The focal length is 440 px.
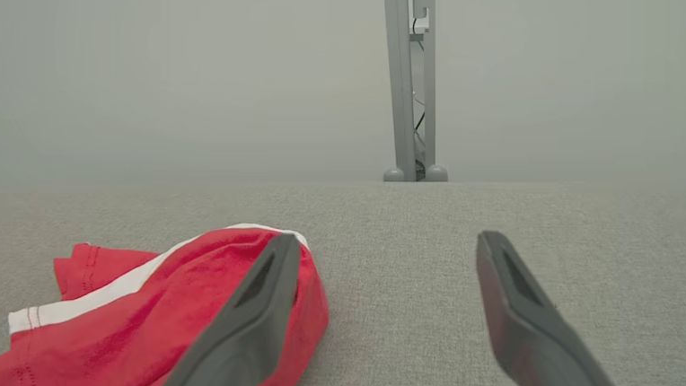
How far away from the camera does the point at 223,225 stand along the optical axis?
0.430 m

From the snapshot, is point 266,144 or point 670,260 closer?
point 670,260

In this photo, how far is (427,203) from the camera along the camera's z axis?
17.31 inches

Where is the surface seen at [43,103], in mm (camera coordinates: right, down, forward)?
(-542, -162, 846)

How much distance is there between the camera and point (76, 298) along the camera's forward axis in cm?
33.1

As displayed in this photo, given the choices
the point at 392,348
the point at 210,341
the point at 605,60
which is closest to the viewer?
the point at 210,341

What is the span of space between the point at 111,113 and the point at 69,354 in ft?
2.260

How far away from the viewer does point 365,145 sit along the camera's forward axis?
2.564 ft

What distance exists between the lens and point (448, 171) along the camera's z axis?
0.791 metres

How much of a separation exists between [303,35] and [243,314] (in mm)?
685

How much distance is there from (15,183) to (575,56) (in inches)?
42.23

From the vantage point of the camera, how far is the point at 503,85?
2.289 feet

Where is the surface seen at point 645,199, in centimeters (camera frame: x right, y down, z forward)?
(29.9, 0.6, 41.1)

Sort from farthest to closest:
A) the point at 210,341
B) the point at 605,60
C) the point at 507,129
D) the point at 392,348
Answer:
the point at 507,129, the point at 605,60, the point at 392,348, the point at 210,341

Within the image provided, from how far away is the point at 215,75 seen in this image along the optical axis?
30.20 inches

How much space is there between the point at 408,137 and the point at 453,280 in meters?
0.474

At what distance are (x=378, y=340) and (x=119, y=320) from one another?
0.152 metres

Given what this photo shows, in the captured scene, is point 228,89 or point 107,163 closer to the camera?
point 228,89

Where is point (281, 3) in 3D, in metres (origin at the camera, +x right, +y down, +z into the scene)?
(-0.093, -0.291, 0.695)

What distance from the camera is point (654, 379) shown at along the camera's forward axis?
9.27 inches

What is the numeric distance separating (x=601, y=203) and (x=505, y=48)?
0.350 m

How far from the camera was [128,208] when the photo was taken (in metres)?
0.494

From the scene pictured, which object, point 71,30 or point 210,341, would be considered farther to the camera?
point 71,30
